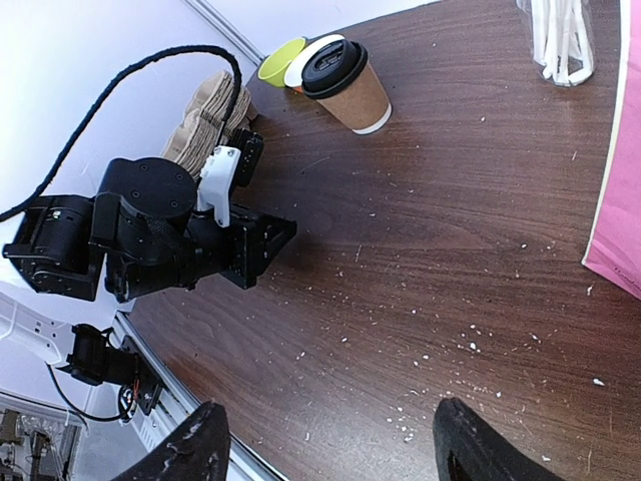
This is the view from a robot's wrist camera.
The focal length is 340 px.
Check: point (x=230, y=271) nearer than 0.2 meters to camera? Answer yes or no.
no

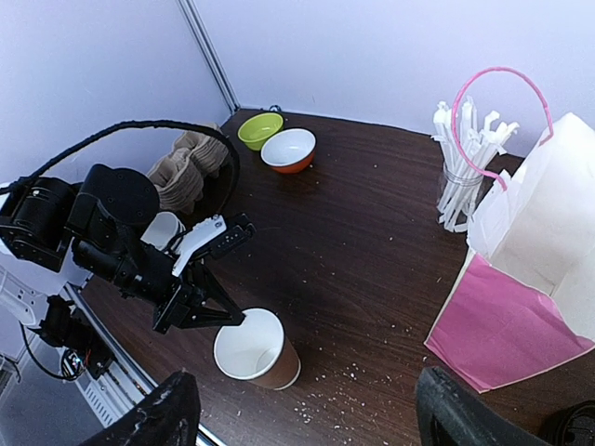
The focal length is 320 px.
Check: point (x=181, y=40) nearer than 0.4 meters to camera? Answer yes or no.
no

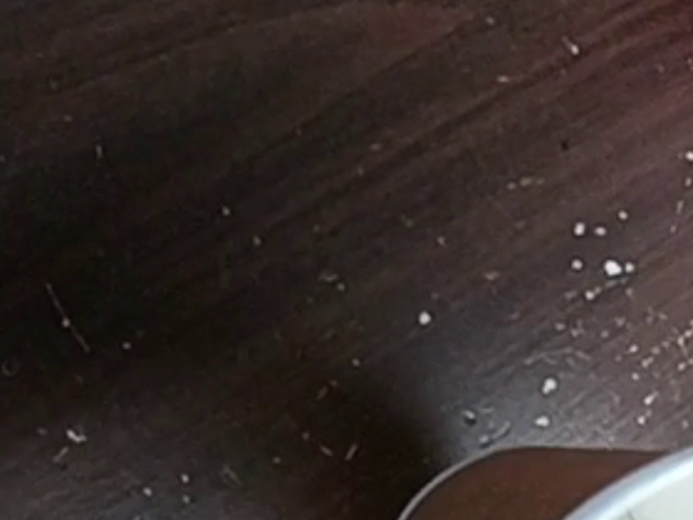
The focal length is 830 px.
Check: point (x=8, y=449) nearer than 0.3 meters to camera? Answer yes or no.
yes

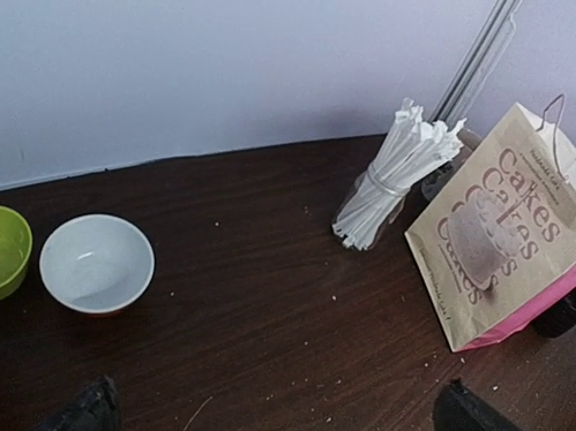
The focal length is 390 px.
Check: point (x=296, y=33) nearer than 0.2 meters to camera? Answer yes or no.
no

